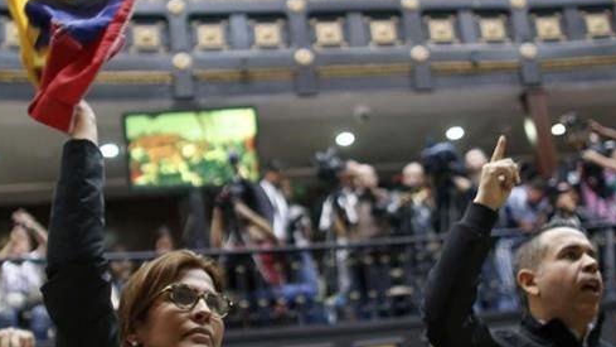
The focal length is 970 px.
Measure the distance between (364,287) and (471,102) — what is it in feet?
12.4

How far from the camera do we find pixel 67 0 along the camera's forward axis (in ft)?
6.27

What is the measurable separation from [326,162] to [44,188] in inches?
214

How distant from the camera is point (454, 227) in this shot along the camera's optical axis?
6.92 feet

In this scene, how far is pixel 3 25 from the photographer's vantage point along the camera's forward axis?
9.97 meters

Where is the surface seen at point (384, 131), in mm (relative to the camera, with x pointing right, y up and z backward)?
(921, 490, -11600)

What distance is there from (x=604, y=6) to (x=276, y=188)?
4.85 metres

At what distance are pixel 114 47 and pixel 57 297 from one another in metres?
0.56

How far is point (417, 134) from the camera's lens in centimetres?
1177

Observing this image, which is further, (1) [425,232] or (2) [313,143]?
(2) [313,143]

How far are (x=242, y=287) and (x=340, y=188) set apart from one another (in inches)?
50.8

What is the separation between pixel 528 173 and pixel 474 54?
156 cm

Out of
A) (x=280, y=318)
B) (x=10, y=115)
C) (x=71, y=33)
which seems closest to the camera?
(x=71, y=33)

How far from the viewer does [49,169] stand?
12.1m

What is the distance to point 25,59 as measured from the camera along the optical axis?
1822mm

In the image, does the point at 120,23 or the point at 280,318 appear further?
the point at 280,318

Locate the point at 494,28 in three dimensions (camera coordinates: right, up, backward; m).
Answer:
(2.09, 1.62, -10.92)

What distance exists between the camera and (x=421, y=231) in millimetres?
8153

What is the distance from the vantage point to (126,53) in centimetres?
1003

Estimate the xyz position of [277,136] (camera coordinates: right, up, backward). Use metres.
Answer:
(-0.35, 0.42, -11.34)

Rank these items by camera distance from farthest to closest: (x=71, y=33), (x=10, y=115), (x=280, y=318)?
(x=10, y=115) → (x=280, y=318) → (x=71, y=33)

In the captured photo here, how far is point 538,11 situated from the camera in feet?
36.3

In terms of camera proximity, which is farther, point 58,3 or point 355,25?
point 355,25
